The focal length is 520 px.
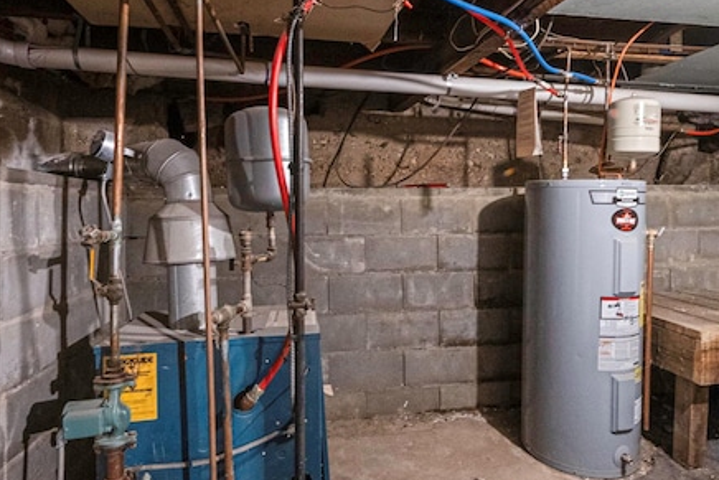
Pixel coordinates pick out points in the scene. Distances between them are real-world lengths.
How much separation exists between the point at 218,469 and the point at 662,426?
216 cm

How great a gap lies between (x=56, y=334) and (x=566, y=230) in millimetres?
1893

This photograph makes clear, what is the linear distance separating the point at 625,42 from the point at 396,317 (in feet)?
5.26

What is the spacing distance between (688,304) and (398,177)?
1.60 m

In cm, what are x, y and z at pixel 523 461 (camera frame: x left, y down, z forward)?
(-71, 95, 214)

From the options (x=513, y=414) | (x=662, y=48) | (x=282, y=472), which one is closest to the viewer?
(x=282, y=472)

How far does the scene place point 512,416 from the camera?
8.53ft

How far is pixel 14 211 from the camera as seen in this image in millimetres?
1524

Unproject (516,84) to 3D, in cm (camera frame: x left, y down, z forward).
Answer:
(-65, -63, 216)

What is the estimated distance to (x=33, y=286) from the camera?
1.62 metres

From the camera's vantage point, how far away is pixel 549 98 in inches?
87.5

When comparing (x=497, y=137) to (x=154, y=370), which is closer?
(x=154, y=370)

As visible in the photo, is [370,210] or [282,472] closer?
[282,472]

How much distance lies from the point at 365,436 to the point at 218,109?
1750mm

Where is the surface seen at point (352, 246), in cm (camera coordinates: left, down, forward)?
(3, 4, 257)

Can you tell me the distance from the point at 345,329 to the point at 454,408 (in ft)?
2.40

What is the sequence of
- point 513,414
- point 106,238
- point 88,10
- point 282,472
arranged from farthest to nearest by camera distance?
1. point 513,414
2. point 88,10
3. point 282,472
4. point 106,238

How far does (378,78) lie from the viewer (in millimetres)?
2063

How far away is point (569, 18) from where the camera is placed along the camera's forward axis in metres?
2.14

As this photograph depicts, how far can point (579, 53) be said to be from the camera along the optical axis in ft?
7.24

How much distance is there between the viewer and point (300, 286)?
1.34 m

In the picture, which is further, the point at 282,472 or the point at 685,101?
the point at 685,101

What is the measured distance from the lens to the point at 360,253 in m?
2.58
